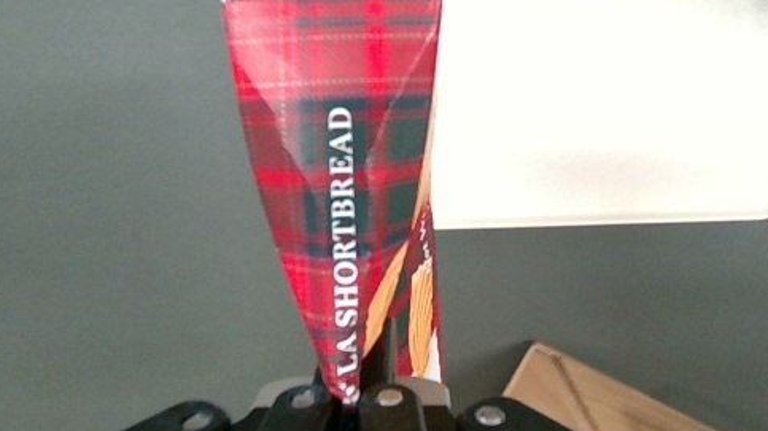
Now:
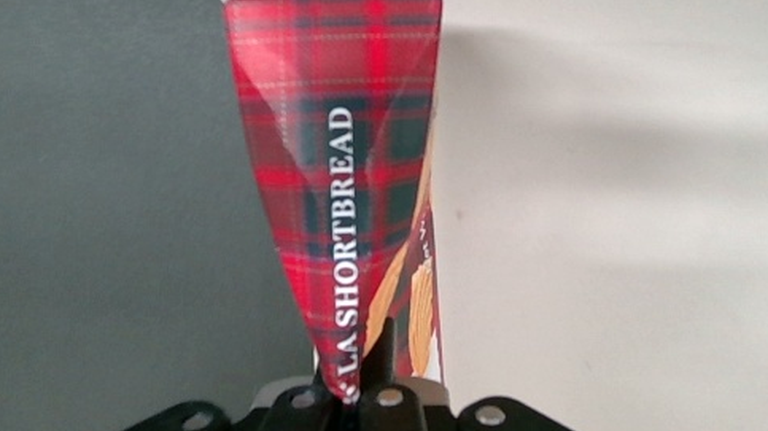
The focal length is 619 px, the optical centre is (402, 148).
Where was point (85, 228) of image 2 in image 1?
[209, 79]
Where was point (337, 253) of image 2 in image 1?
moved
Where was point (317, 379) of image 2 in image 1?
on the gripper
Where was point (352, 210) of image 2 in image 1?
moved
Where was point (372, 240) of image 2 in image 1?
moved
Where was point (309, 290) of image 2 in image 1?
moved
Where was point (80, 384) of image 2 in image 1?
[205, 179]
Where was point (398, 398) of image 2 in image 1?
on the gripper
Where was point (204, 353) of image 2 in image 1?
hidden
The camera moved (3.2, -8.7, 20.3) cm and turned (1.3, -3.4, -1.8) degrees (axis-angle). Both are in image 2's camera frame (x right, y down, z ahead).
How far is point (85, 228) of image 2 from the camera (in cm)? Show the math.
In image 1: (209, 79)
Lens distortion: small
With the camera's turn undone = (209, 79) rotated by (-1.3, 3.4, 1.8) degrees = (251, 89)
Parallax in x = 251 - 85 = 166 px
Pixels from centre = 251 - 402 = -151 px
Depth = (focal length * move right - pixels from centre * move ahead) / parallax = (619 * 3.2 - (-151) * 20.3) / 166 = (1980.8 - (-3065.3)) / 166 = 5046.1 / 166 = 30.4 cm
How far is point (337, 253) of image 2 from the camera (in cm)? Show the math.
In image 1: it moved, so can't triangulate
Depth: about 12.0 cm
